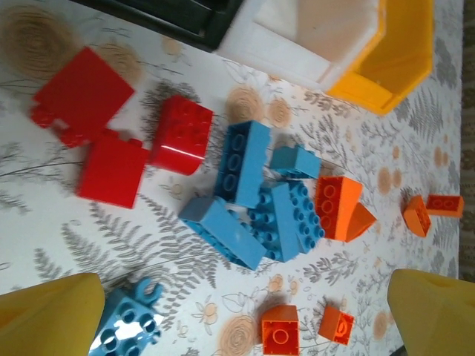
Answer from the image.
Operator: Going by the picture alone, is the red lego near 83,96 up or down from the long blue brick near 240,179? Select one.
A: up
B: down
Robot: A
Operator: In the image, going from the long blue brick near 240,179 to the orange-yellow bin near 384,73, is the direction up or down?
A: up
B: down
Robot: A
Operator: The orange-yellow bin near 384,73 is where the long blue brick near 240,179 has to end up. Which way does it move, left or right?
A: right
B: left
Robot: A
Operator: I need the red lego near 83,96 at the orange-yellow bin near 384,73. Do I move it left or right in the picture?
A: left
B: right
Robot: B
Operator: Would you say the long blue brick near 240,179 is farther from the viewer than the orange-yellow bin near 384,73, or closer to the viewer?
A: farther
B: closer
Robot: B
